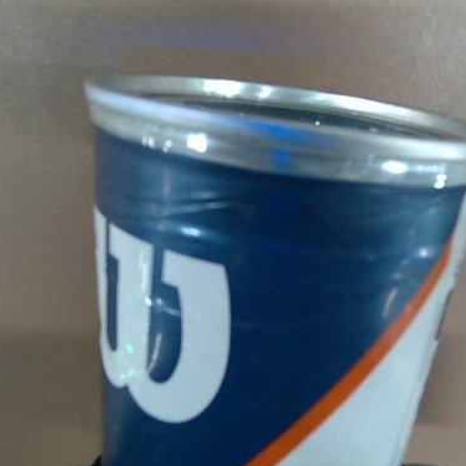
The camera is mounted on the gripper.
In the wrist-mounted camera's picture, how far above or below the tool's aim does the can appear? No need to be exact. Up: 3 inches
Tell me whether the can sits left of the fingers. No
